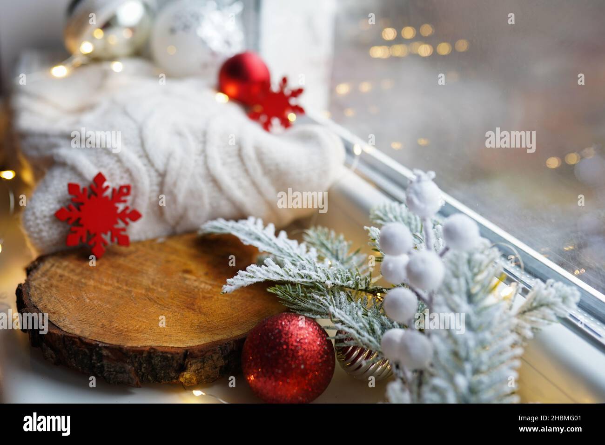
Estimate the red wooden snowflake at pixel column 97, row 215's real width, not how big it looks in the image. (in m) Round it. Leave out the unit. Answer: 0.06
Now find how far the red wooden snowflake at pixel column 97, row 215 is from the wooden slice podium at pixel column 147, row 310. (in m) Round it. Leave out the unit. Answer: 0.10
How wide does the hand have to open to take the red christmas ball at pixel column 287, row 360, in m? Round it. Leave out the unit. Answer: 0.06
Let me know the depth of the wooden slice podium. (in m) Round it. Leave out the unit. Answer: 0.52
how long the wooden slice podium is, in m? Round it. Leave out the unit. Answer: 0.18
